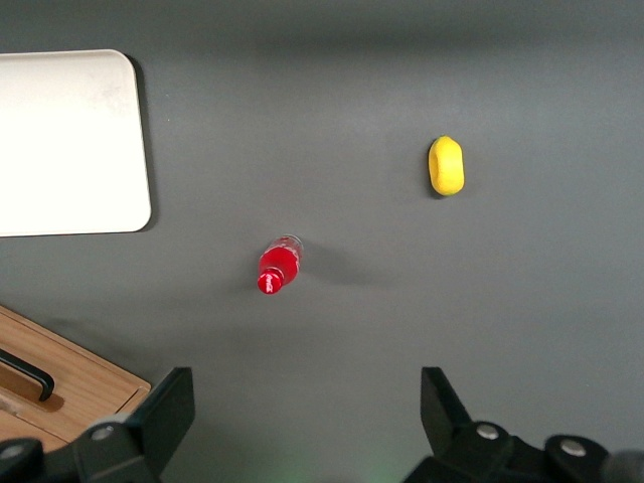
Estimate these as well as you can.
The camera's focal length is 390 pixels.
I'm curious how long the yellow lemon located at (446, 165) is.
8.9 centimeters
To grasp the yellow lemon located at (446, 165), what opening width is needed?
5.0 centimeters
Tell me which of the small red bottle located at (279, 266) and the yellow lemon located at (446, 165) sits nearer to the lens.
the small red bottle
